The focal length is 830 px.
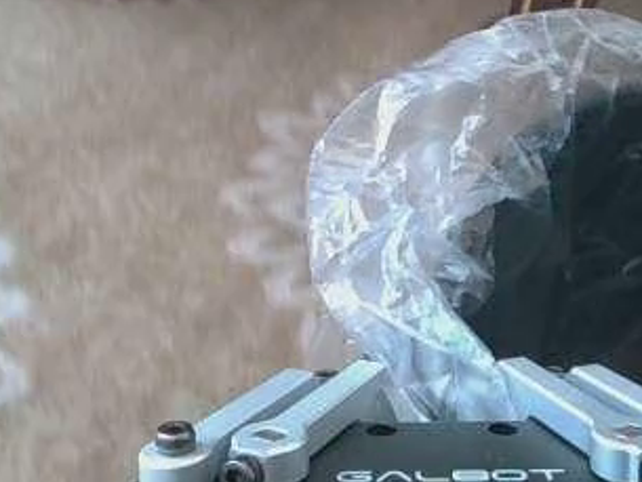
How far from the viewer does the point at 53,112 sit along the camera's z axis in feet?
2.070

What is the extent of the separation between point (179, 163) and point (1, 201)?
4.88 inches

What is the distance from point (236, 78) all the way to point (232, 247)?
20.1 cm

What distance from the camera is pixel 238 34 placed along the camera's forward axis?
29.65 inches

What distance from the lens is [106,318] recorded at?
0.503 meters

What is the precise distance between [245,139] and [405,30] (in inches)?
10.13

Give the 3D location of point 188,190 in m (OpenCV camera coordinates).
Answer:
(-0.093, -0.037, 0.594)

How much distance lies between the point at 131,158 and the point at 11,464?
0.805 ft

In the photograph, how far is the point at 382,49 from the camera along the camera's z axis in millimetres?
778

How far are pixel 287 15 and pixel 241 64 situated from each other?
0.104 m

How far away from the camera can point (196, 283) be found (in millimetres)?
534

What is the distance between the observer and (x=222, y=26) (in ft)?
2.494

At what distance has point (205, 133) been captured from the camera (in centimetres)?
64.3

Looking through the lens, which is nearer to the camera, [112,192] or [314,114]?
[112,192]

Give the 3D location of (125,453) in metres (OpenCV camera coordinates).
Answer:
(-0.099, 0.108, 0.445)

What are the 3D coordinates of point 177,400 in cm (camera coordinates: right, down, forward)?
(-7.7, 8.6, 47.1)

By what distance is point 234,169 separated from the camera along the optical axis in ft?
2.026

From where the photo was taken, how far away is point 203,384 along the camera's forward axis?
0.481 meters

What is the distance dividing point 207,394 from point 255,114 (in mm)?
270
